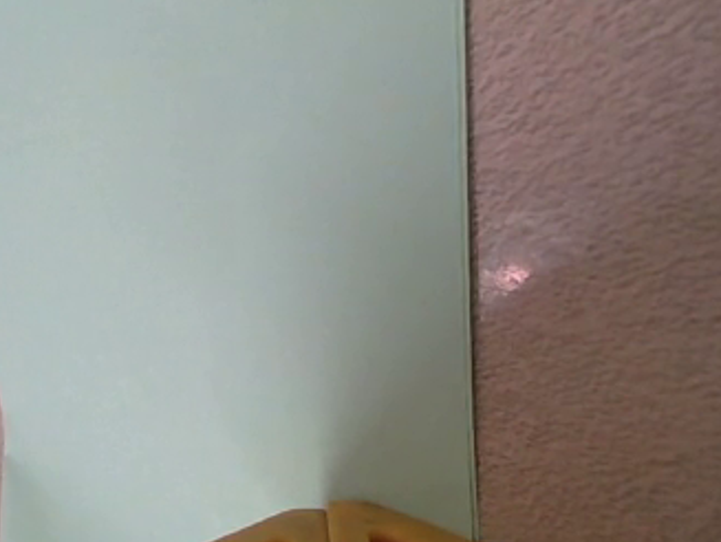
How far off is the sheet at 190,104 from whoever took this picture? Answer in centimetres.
approx. 8.3 cm

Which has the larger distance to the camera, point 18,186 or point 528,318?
point 18,186

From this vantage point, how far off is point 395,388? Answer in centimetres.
approx. 7.9 cm

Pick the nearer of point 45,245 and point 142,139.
point 142,139

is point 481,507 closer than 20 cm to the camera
yep

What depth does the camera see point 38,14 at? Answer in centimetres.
approx. 9.6 cm

